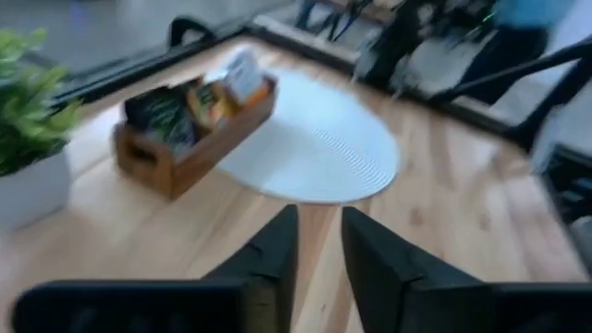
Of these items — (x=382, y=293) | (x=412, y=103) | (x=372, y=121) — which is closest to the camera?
(x=382, y=293)

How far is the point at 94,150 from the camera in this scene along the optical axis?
0.356 m

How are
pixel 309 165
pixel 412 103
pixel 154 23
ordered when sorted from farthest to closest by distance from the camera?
pixel 154 23
pixel 412 103
pixel 309 165

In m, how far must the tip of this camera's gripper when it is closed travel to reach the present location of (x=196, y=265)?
0.215

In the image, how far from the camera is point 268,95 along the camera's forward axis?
1.509 feet

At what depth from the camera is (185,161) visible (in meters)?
0.316

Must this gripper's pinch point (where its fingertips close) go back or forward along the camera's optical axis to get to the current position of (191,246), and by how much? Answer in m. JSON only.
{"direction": "forward", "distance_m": 0.186}

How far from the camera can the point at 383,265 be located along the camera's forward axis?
2.74 inches

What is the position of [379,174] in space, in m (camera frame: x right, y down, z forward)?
(0.126, 0.007, 0.460)

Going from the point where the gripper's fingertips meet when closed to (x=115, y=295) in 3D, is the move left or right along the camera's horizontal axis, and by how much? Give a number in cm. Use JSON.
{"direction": "left", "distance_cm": 3.1}

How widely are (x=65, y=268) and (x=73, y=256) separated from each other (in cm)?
1.2

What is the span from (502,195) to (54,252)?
61.4 cm

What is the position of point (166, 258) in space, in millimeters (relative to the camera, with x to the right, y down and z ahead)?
(-124, 83, 279)

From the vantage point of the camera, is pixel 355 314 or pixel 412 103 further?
pixel 412 103

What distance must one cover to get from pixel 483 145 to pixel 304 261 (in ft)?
1.735

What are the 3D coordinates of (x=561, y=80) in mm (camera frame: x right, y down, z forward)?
(558, -190, 627)

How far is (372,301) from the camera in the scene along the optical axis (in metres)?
0.077

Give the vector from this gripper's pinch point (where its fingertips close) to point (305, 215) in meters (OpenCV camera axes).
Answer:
(-0.001, 0.036, 0.255)

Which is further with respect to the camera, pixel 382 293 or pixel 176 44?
pixel 176 44

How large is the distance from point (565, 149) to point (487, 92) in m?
0.207

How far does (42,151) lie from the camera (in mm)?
230

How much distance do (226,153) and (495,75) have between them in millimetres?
632

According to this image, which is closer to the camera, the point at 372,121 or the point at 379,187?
the point at 379,187

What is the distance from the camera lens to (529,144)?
67.8 centimetres

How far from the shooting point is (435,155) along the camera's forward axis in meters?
0.550

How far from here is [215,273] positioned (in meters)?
0.063

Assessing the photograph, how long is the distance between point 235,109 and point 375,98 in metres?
0.380
